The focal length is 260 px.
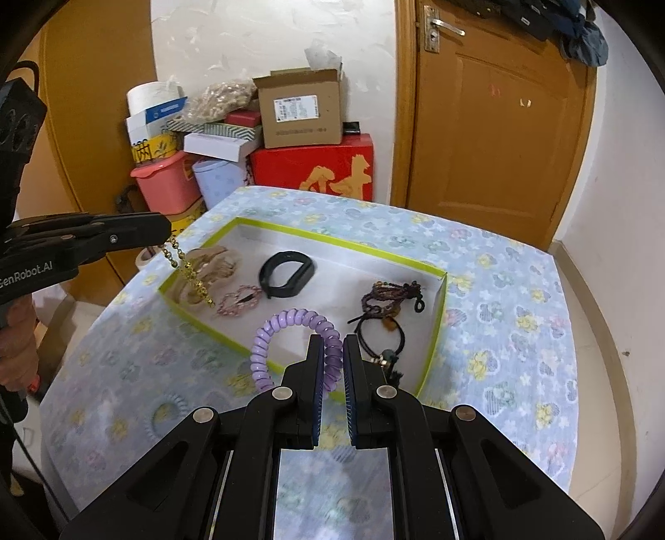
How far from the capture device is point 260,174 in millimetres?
779

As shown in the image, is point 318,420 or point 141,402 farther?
point 141,402

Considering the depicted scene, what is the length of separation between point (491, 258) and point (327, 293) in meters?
0.226

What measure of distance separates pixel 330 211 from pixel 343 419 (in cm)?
29.7

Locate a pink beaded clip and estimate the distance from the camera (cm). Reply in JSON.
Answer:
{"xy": [239, 299], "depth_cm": 25.5}

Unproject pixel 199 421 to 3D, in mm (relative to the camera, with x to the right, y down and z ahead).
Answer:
(-40, 43, 61)

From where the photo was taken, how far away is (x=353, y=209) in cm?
38.4

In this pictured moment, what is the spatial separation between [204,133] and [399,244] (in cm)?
69.5

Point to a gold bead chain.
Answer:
(193,274)

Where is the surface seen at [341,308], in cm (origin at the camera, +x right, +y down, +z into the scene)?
(1.0, 2.9, 25.4)

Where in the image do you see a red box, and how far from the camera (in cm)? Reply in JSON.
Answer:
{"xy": [316, 166], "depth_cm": 75.9}

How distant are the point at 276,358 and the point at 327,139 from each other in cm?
69.9

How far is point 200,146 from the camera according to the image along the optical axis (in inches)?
24.81

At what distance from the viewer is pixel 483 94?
58.9 cm

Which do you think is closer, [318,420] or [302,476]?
[318,420]

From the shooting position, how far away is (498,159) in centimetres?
75.8

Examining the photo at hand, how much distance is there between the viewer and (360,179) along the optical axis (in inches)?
31.17

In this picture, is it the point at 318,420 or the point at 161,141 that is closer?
the point at 318,420

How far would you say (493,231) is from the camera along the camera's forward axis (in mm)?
1001

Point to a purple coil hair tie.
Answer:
[287, 337]

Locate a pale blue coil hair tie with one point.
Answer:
[164, 416]

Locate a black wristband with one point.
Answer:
(287, 272)

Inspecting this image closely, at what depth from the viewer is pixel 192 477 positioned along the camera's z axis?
0.040 meters
